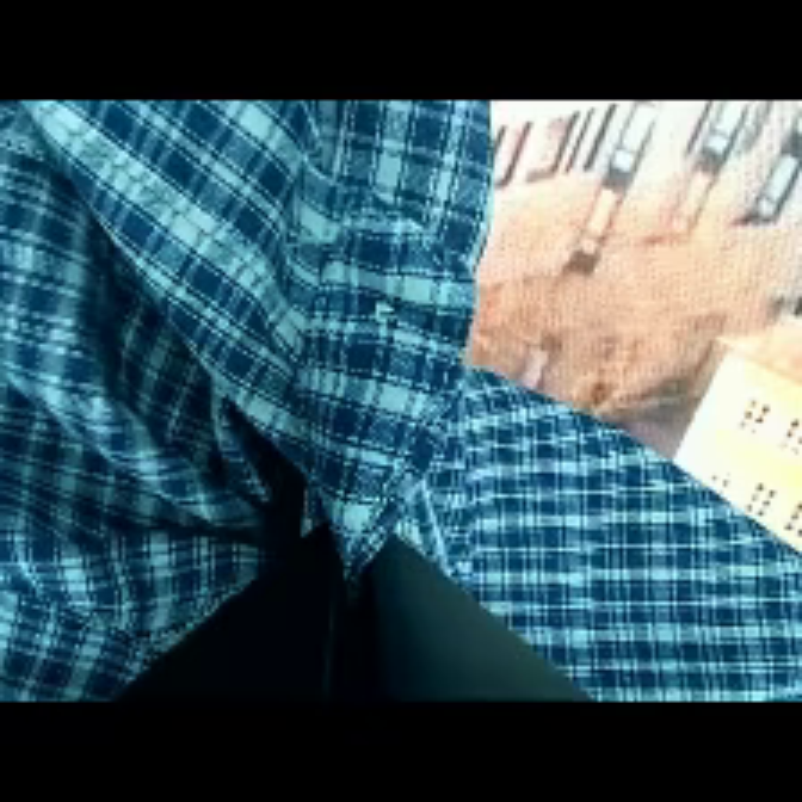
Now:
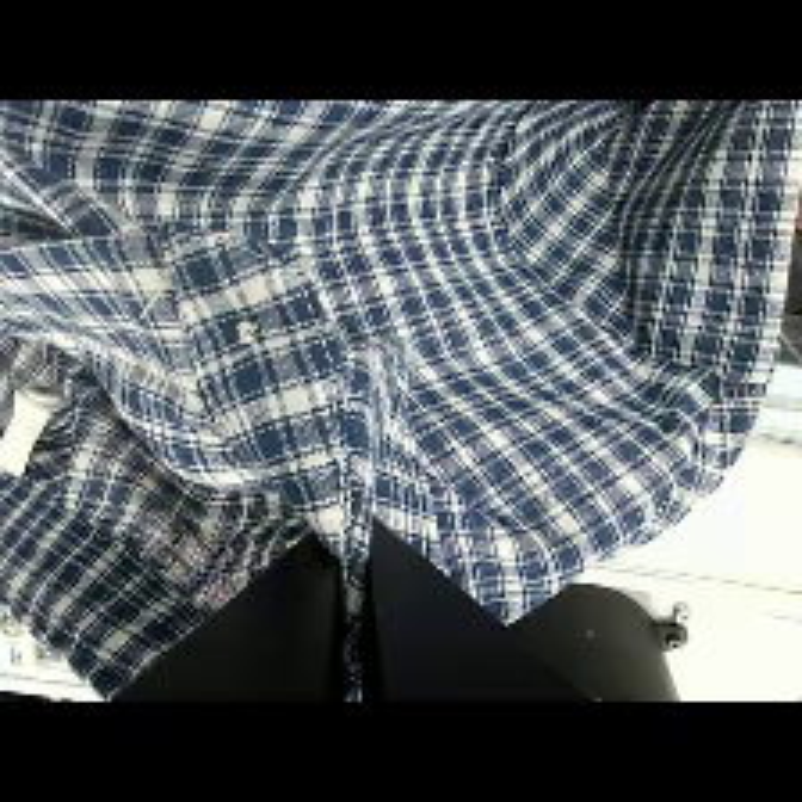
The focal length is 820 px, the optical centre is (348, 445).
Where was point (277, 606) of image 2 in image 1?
on the gripper
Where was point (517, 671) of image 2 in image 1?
on the gripper
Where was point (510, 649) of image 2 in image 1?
on the gripper
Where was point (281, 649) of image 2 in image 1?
on the gripper
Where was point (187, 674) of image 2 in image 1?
on the gripper
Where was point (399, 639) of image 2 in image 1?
on the gripper
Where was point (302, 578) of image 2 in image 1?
on the gripper
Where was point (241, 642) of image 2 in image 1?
on the gripper
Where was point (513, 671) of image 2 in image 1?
on the gripper
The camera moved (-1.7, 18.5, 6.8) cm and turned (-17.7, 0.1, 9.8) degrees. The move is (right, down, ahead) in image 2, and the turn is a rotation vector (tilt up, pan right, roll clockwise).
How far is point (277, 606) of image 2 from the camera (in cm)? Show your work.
Same point in image 1: it moves with the camera, so can't triangulate
Depth by eye: about 10.8 cm
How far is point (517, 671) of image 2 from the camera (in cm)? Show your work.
Same point in image 1: it moves with the camera, so can't triangulate
Depth by eye: about 9.7 cm
